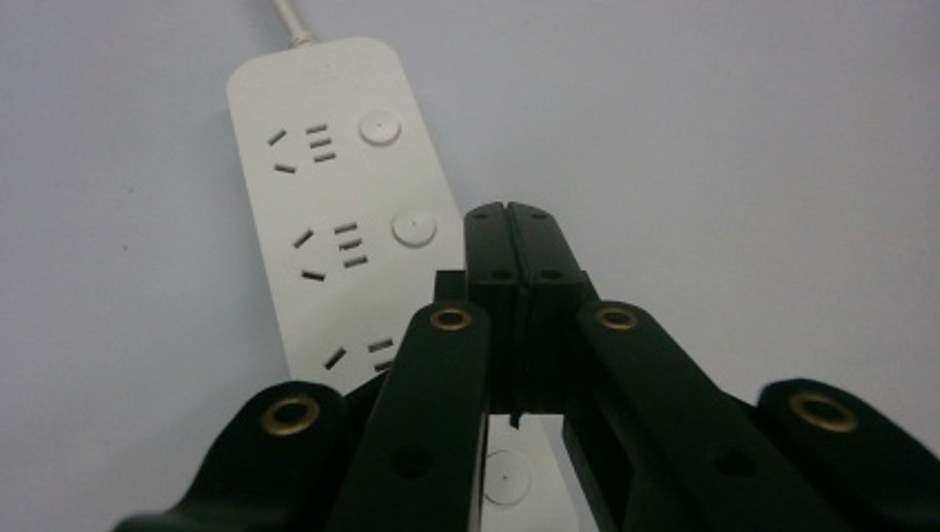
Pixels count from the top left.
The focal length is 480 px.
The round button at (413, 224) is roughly 15 millimeters across.
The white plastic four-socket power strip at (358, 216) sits 170 millimeters from the camera.
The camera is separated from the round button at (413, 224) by 169 millimeters.
